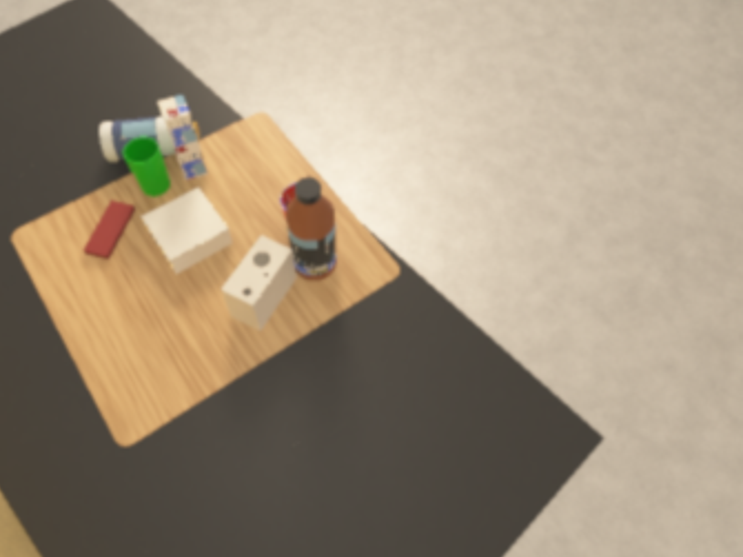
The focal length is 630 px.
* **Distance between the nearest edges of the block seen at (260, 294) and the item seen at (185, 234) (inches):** 2.3
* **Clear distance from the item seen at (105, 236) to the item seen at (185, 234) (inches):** 1.2
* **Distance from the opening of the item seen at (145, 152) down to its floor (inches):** 2.9
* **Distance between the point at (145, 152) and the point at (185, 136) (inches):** 2.9
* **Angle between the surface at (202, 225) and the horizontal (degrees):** 1
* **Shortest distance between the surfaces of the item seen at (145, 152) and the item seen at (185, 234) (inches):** 1.7
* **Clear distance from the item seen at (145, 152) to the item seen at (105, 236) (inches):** 1.0
